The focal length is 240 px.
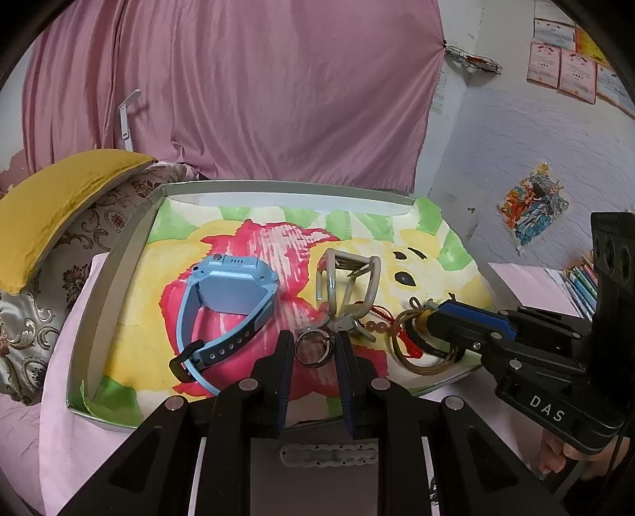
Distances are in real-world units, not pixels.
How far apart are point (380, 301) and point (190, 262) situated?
16.1 cm

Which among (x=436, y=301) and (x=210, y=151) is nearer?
(x=436, y=301)

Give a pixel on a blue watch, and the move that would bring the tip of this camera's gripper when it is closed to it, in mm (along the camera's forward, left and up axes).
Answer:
(226, 301), offset (15, 55, 19)

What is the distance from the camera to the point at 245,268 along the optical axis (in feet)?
0.448

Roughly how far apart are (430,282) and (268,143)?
1.087m

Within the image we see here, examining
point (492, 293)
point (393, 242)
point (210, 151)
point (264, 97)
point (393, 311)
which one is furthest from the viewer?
point (210, 151)

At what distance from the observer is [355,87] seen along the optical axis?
0.867 m

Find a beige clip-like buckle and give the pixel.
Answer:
(349, 278)

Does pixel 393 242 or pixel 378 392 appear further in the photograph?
pixel 393 242

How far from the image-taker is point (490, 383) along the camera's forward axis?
15.0cm

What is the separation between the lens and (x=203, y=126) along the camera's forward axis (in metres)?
0.917

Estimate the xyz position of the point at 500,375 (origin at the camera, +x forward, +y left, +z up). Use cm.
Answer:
(8.3, -8.8, -4.7)

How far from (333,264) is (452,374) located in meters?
0.108

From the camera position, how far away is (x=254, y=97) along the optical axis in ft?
2.821

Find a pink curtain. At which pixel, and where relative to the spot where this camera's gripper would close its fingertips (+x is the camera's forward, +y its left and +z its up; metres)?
(238, 99), offset (0.725, 0.338, 0.838)

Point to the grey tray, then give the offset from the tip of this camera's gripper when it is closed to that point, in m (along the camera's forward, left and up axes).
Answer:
[119, 261], offset (0.013, 0.148, 0.046)

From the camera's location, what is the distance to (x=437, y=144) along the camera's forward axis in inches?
45.20

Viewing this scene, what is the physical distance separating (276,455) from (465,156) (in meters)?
1.493

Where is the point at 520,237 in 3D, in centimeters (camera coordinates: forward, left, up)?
(77.3, -91.1, 17.0)

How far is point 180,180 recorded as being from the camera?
790mm

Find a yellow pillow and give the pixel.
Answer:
[51, 197]

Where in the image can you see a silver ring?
(314, 351)

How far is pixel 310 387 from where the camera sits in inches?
4.88
